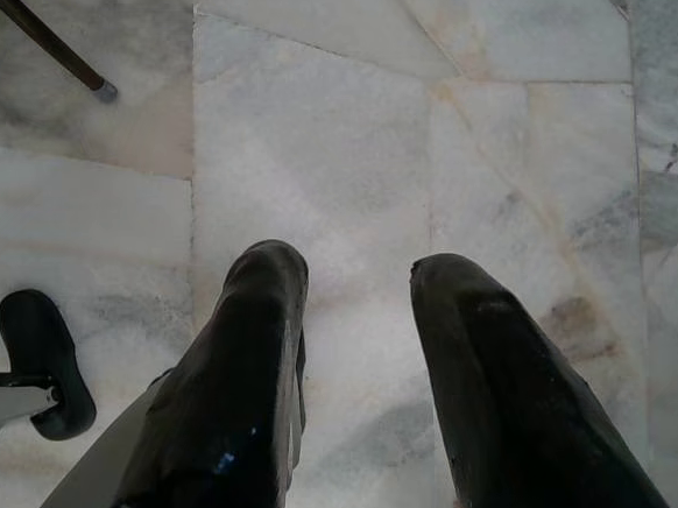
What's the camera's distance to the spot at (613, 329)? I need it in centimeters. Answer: The depth is 65.0 centimeters.
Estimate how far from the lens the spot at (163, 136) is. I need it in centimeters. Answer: The depth is 59.2 centimeters.
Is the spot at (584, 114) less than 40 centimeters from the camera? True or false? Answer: False.
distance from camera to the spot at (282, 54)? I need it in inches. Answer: 23.9 inches, roughly.
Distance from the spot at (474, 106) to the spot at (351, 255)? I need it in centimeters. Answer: Looks like 26.7 centimeters.
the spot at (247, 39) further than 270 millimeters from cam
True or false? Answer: True.
